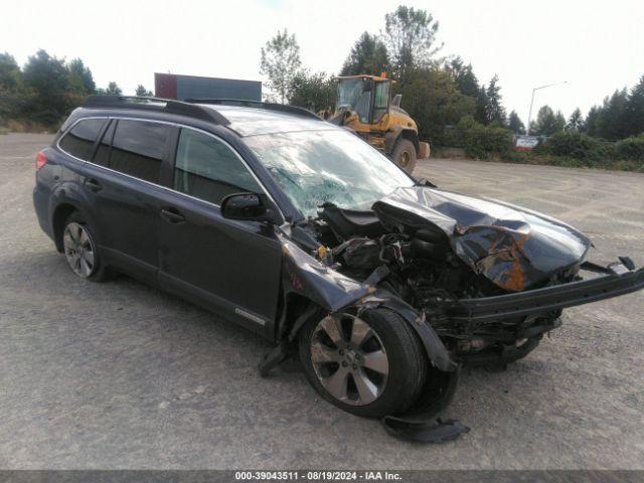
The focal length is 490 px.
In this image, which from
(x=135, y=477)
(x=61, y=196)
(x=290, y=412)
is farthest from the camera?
(x=61, y=196)

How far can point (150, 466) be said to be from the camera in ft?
7.91

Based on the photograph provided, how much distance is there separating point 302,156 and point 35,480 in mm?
2527

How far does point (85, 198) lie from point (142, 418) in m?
2.34

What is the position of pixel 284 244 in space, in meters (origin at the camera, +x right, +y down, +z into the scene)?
(-0.23, 0.02, 2.94)

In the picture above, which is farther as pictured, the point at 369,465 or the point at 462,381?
the point at 462,381

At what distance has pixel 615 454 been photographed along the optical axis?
262 centimetres

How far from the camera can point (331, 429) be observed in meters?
2.73

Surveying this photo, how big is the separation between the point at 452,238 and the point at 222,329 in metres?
2.01

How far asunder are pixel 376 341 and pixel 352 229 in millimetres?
752

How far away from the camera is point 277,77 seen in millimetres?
44281

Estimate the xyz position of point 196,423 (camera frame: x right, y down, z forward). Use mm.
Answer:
(-701, 1016, 2746)

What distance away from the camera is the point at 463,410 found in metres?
2.95

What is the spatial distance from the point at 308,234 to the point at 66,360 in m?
1.89

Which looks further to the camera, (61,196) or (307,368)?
(61,196)

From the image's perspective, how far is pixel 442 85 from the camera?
3534 centimetres

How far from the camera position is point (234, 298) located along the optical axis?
3289mm

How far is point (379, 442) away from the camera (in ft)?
8.64

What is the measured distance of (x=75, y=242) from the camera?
15.2 ft

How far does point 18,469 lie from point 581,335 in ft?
13.0

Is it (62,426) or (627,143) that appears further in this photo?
(627,143)

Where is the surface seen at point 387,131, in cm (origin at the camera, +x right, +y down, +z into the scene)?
(218, -365, 1625)

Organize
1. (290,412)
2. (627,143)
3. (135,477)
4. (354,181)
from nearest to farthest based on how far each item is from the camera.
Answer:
1. (135,477)
2. (290,412)
3. (354,181)
4. (627,143)
